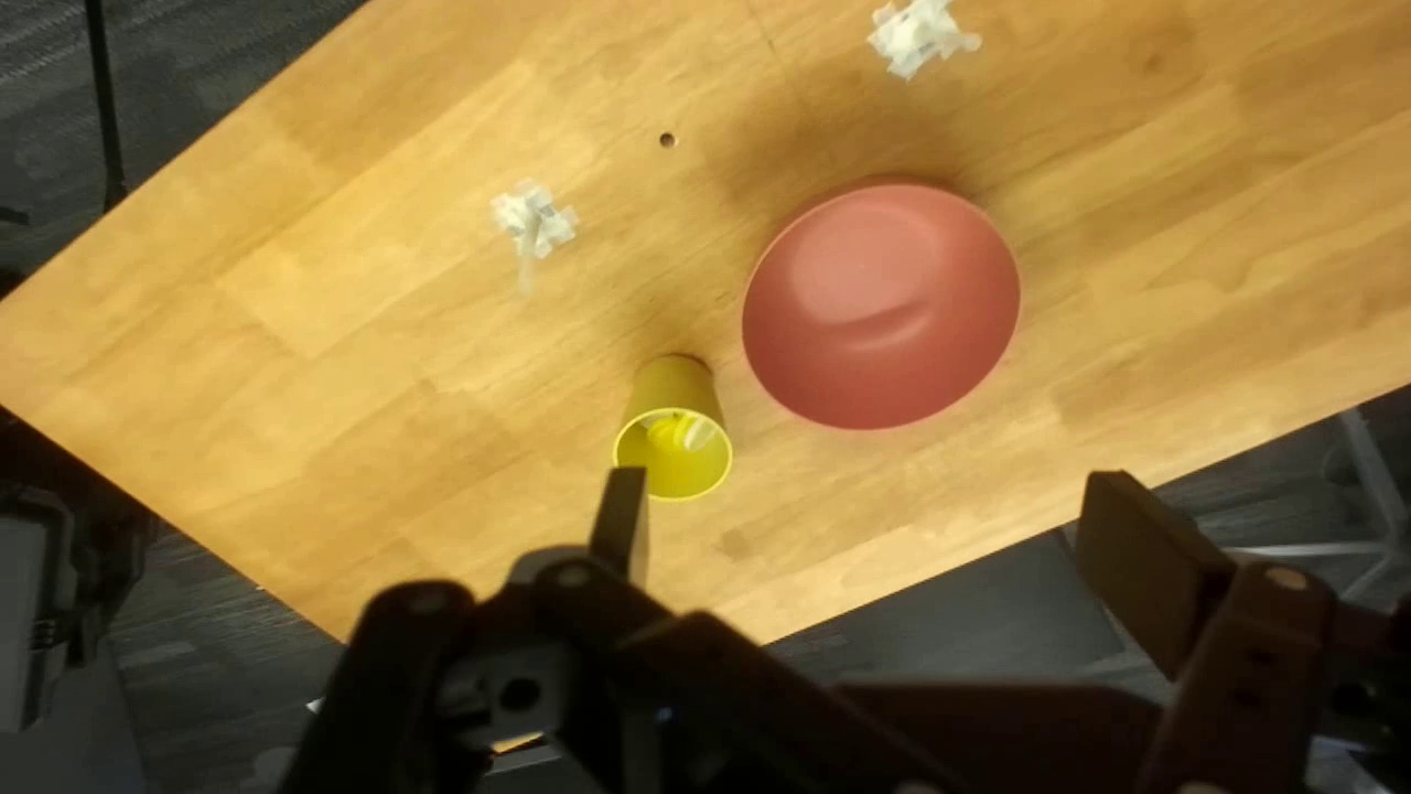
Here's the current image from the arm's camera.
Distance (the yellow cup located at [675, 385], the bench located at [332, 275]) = 24.0 centimetres
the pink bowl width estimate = 16.8 centimetres
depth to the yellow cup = 53.1 centimetres
